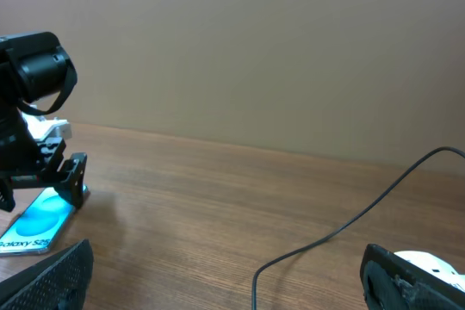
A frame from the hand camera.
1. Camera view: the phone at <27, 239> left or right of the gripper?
left
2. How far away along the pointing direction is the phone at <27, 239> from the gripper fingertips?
around 19.6 centimetres
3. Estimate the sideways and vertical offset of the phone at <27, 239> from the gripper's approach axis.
left: 25.1 centimetres / down: 17.0 centimetres
